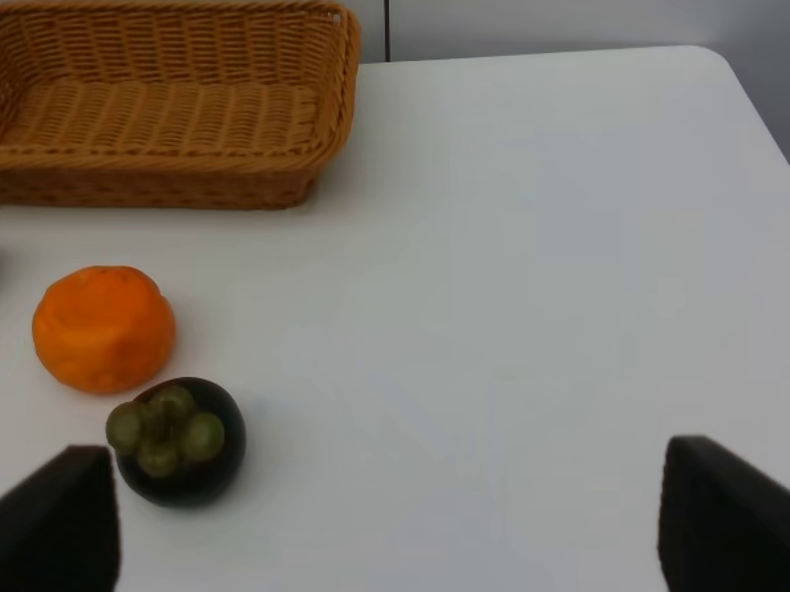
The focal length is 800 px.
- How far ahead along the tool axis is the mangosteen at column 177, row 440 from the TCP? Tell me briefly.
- That'd be 22.0 centimetres.
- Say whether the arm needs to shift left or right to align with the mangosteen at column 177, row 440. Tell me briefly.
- Confirmed: left.
